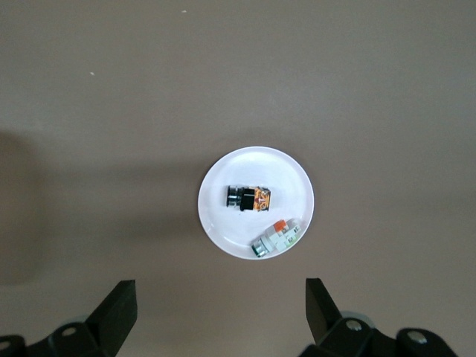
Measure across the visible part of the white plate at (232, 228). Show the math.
Real size ≈ 18.6 cm
Edge pixels: (198, 203), (313, 203)
Size in pixels = 313 - 198 = 115 px
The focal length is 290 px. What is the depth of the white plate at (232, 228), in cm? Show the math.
Distance from the camera = focal length · real size / size in pixels = 290 · 18.6 / 115 = 46.9 cm
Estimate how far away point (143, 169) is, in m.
0.462
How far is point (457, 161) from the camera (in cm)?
47.4
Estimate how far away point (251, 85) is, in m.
0.446
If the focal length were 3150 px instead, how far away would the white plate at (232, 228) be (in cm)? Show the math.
Distance from the camera = focal length · real size / size in pixels = 3150 · 18.6 / 115 = 509.5 cm
